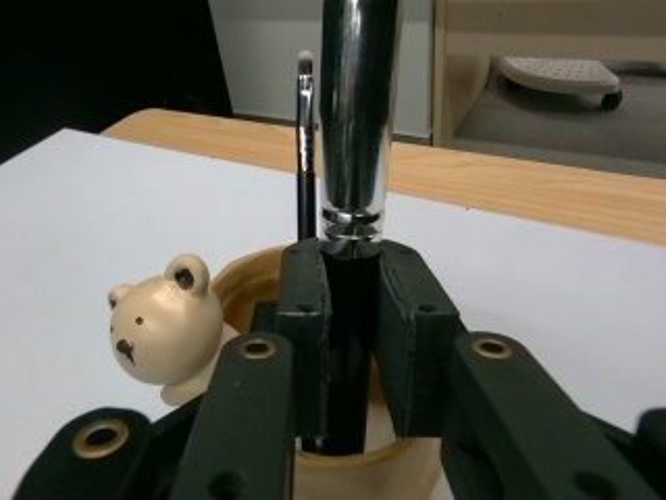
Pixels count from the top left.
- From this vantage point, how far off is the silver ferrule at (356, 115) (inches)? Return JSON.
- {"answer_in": 3.3}
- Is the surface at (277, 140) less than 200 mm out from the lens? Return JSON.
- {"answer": false}
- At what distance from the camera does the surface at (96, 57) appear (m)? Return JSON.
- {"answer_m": 1.097}
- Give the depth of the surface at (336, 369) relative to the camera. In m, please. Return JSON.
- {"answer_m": 0.098}
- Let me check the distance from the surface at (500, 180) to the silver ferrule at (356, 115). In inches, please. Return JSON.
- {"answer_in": 10.5}
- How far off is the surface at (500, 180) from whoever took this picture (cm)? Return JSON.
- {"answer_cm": 32.4}
